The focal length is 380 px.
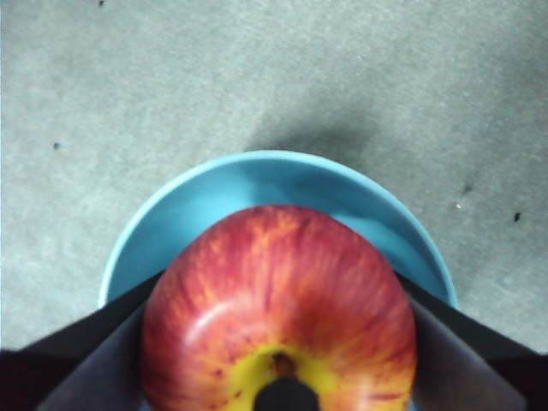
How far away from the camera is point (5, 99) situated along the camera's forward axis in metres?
0.195

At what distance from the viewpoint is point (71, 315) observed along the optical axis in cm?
19.8

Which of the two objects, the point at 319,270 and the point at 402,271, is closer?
the point at 319,270

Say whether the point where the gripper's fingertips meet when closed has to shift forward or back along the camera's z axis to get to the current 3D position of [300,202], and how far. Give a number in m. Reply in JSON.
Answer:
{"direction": "forward", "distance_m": 0.029}

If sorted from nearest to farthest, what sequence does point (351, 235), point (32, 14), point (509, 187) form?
point (351, 235)
point (509, 187)
point (32, 14)

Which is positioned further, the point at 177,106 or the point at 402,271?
the point at 177,106

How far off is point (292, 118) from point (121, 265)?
0.097 m

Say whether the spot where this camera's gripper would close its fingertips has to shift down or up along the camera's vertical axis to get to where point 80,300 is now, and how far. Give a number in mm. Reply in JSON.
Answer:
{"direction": "down", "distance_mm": 23}

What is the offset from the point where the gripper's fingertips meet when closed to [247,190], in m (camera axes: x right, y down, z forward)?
(-0.014, -0.031, 0.022)

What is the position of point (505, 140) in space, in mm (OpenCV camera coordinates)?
(98, -28, 169)

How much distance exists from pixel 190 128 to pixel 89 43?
0.065m

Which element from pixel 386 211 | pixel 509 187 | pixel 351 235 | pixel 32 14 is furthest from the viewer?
pixel 32 14

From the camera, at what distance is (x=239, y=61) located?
0.180 metres

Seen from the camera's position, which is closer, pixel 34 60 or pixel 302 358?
pixel 302 358

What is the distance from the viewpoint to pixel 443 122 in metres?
0.171

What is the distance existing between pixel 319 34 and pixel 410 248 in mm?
105

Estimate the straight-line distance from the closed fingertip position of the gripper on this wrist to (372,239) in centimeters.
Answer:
4.1

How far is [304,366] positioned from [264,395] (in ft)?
0.057

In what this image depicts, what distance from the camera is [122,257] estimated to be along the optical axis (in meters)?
0.134

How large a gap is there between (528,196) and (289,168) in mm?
111

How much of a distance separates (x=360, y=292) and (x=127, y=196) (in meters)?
0.144

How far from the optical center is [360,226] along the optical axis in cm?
15.0

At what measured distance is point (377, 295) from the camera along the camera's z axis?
8.5 cm

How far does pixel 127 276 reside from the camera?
0.140 m

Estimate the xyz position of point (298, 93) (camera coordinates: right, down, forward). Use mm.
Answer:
(8, -51, 178)

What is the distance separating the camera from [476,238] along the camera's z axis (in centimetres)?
17.3

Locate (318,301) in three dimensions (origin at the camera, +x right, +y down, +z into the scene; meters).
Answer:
(0.008, 0.020, 0.080)
